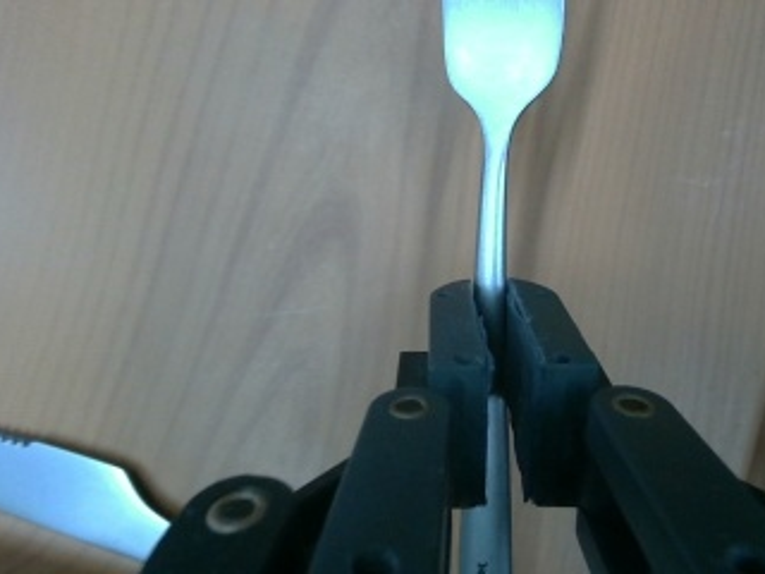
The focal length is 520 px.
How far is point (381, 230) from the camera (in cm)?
13.6
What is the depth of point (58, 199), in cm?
14.3
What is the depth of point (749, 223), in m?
0.13
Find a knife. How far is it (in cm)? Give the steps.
Location: (60, 489)
Opposite edges: (37, 523), (62, 448)
Span in pixels = sqrt((62 - 37)^2 + (523 - 448)^2) = 79 px
Real span: about 2.2 cm
Depth = focal length * real span / span in pixels = 520 * 2.2 / 79 = 14.5 cm
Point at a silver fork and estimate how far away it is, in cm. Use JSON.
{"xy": [500, 32], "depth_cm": 9.0}
